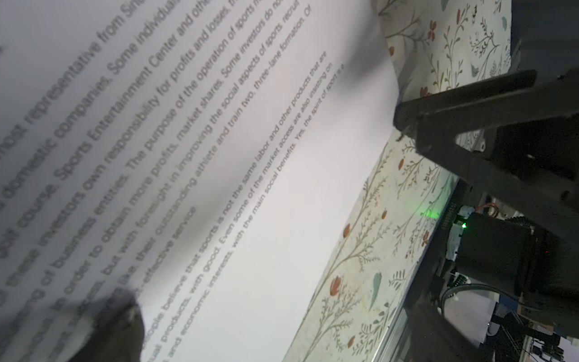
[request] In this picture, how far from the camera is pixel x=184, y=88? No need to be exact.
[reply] about 9 cm
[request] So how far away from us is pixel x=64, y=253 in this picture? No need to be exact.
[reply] about 8 cm
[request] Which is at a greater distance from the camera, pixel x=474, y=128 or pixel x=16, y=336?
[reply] pixel x=474, y=128
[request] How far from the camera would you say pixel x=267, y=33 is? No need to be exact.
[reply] about 11 cm
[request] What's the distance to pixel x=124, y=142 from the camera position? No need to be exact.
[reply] about 8 cm
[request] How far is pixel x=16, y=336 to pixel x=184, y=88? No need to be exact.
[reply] about 7 cm
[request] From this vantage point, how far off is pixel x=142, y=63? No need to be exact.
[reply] about 8 cm
